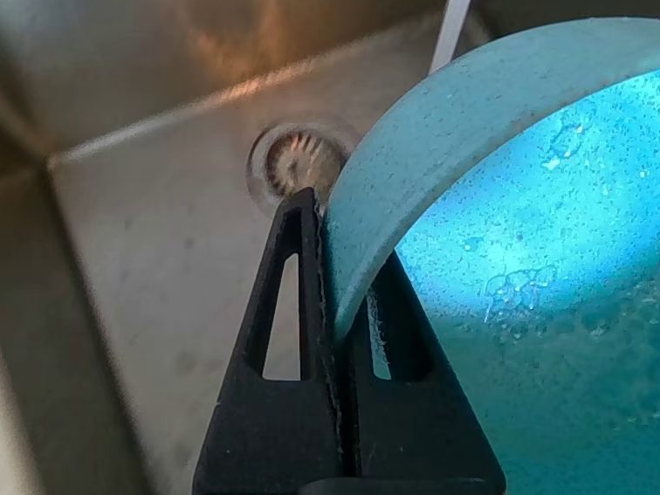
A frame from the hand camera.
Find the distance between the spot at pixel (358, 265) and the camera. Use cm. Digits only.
9.2

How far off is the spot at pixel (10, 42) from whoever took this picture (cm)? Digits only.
38.4

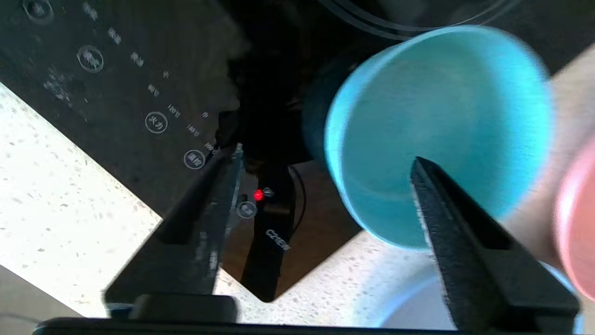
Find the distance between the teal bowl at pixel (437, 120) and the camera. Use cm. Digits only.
18.6

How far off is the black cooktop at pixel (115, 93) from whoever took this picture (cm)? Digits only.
16.1

